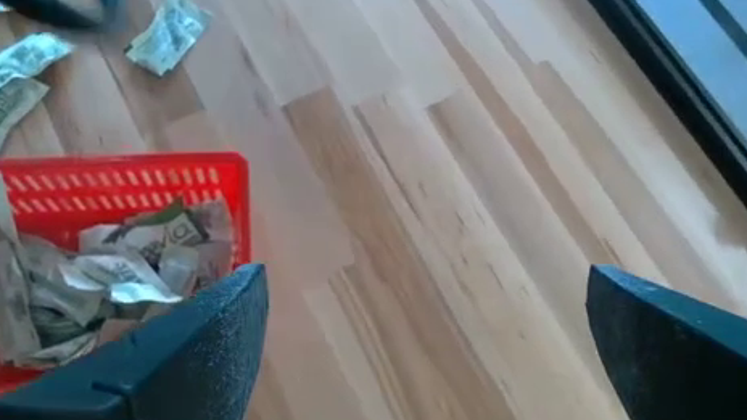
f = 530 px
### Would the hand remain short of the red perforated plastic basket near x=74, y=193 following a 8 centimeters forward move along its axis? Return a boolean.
true

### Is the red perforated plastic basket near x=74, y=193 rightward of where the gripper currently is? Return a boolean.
false

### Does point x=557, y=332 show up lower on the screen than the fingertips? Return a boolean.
true

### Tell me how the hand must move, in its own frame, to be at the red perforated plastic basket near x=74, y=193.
left: 18.1 centimeters, down: 4.4 centimeters, forward: 17.1 centimeters

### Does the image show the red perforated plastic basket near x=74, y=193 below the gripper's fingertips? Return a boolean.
false

